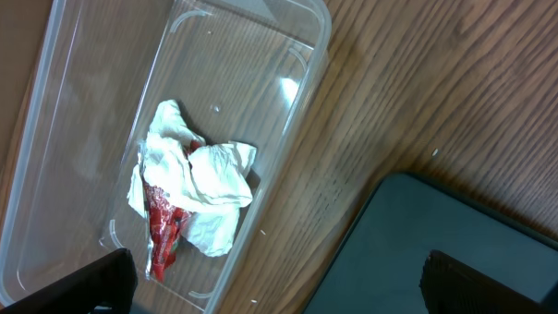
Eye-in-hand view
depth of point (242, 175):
26.8cm
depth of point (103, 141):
30.2cm
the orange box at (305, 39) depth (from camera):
no orange box in view
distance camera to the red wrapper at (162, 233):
28.1cm
